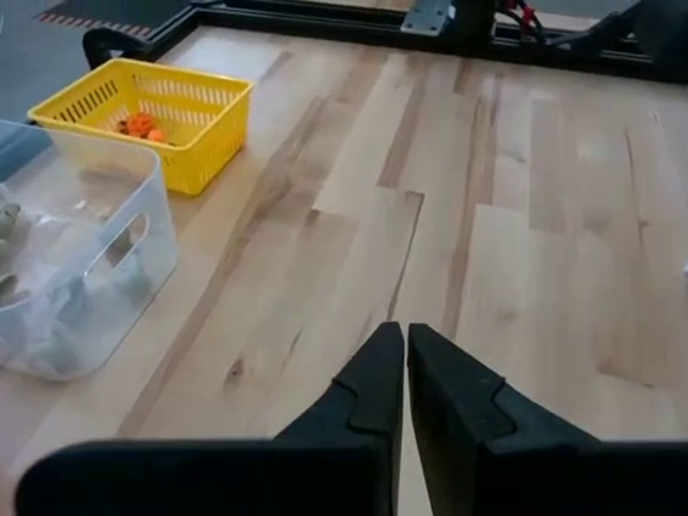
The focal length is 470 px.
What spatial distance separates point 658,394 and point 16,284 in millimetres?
426

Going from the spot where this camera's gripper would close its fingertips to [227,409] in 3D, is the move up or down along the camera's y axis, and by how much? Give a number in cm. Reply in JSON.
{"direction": "down", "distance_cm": 6.7}

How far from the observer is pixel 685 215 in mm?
374

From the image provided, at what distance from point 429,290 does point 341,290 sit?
0.202 ft

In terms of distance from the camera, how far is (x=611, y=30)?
517 millimetres

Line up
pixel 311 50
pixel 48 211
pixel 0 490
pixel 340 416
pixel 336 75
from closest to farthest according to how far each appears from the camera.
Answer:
pixel 340 416
pixel 0 490
pixel 48 211
pixel 336 75
pixel 311 50

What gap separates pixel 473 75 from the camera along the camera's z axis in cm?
54.2

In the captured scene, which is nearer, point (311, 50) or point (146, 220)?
point (146, 220)

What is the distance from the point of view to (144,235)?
0.972ft

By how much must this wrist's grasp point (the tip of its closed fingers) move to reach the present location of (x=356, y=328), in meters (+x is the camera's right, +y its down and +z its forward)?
(-0.007, 0.027, 0.197)

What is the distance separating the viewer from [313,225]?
372 mm

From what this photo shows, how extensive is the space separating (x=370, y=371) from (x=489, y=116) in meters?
0.460

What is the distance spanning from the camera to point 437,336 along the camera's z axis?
0.317ft

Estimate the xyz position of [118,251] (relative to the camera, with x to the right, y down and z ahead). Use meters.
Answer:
(-0.139, -0.004, 0.292)

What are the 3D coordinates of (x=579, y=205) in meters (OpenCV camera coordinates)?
(0.200, -0.044, 0.384)

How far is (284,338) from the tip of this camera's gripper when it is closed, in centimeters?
20.3

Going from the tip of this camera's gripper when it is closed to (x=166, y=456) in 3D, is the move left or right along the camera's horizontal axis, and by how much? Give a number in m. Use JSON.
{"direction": "left", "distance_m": 0.028}

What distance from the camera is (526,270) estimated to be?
13.26 inches

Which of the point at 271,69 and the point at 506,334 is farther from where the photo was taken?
the point at 271,69

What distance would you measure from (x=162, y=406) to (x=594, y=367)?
0.859 feet

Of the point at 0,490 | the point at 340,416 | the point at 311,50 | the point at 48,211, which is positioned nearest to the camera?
the point at 340,416

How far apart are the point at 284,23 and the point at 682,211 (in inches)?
20.20

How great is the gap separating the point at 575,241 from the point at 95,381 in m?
0.350

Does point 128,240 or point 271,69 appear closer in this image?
point 128,240

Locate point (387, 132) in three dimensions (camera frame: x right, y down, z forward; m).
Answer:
(0.044, -0.125, 0.461)

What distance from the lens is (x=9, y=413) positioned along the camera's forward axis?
0.271 metres

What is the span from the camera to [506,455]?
52 millimetres
